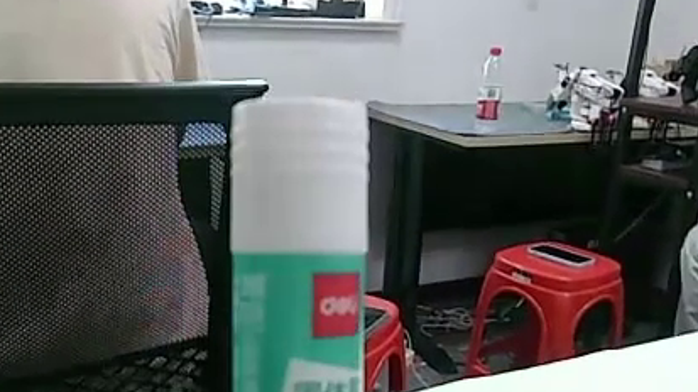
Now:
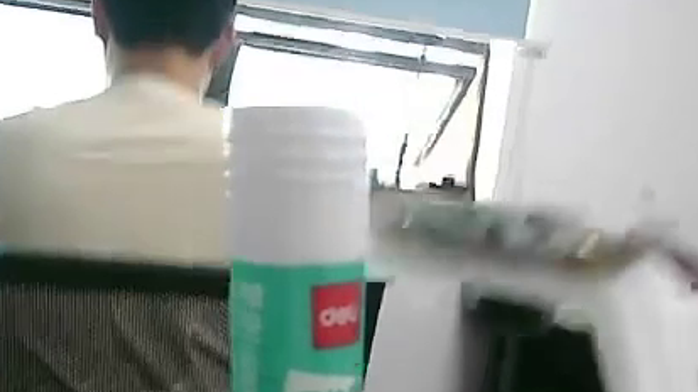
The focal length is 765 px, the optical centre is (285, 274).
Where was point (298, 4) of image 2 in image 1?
out of view
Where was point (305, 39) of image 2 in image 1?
out of view
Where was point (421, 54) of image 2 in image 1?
out of view
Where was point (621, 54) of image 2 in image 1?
out of view
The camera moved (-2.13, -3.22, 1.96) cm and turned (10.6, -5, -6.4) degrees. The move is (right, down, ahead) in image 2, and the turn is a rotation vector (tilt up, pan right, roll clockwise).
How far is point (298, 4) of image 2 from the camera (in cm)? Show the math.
Same point in image 1: out of view, so can't triangulate
Estimated depth ≈ 200.6 cm
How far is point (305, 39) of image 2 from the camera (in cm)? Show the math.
Same point in image 1: out of view, so can't triangulate
Estimated depth ≈ 207.6 cm
